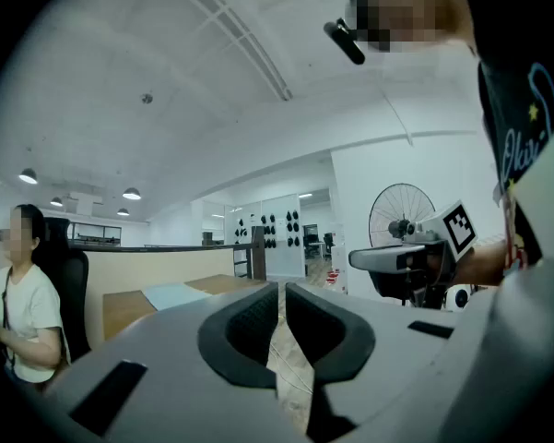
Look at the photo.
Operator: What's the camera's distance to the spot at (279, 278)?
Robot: about 360 cm
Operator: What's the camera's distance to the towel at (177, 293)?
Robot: about 69 cm
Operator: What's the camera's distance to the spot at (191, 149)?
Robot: about 305 cm
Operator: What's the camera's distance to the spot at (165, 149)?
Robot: about 282 cm
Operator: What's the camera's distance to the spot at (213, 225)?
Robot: about 397 cm
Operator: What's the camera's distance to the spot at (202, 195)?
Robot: about 293 cm
